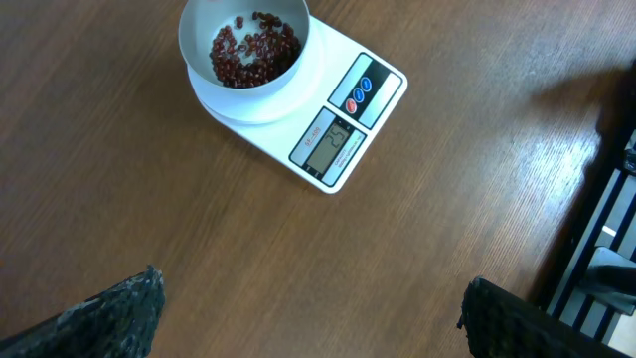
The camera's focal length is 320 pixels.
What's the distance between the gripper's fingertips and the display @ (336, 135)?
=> Approximately 0.255 metres.
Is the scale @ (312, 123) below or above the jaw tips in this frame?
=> Above.
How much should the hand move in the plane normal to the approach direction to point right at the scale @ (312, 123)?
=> Left: 0.006 metres; down: 0.024 metres.
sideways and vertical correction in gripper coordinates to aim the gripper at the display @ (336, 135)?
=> Right: 0.018 metres; down: 0.035 metres.
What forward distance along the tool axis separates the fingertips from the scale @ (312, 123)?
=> 0.256 metres.
